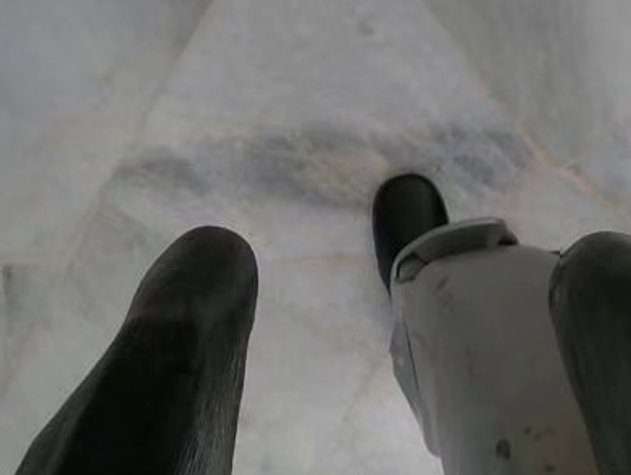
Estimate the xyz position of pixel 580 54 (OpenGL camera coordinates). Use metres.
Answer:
(0.237, 0.164, -0.572)

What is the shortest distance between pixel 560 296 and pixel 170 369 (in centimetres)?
6.2

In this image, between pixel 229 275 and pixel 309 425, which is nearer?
pixel 229 275

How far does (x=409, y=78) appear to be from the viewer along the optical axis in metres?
0.588

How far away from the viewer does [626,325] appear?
3.03 inches

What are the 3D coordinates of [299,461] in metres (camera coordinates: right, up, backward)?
(-0.016, -0.224, -0.657)

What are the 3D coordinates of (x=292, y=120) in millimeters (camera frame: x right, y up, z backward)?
(-20, 107, -604)

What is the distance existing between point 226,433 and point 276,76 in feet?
1.770

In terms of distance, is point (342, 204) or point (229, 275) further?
point (342, 204)

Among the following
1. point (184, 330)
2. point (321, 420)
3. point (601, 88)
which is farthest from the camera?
point (321, 420)

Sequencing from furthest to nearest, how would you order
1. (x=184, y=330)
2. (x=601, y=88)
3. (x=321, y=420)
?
(x=321, y=420), (x=601, y=88), (x=184, y=330)

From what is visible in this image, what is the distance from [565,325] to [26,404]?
2.265 feet

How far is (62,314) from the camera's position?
66.1 centimetres

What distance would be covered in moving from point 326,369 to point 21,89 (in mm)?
389

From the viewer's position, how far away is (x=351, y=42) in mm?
587

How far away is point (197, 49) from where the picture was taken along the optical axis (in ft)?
1.973

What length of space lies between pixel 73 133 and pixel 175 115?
0.326 feet

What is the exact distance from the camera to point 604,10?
22.23 inches

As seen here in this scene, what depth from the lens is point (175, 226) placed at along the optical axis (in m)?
0.632

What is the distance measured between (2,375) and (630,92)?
26.20 inches

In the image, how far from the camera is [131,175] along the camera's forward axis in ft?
2.063

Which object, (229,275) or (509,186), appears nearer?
(229,275)

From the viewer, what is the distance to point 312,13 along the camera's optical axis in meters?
0.586
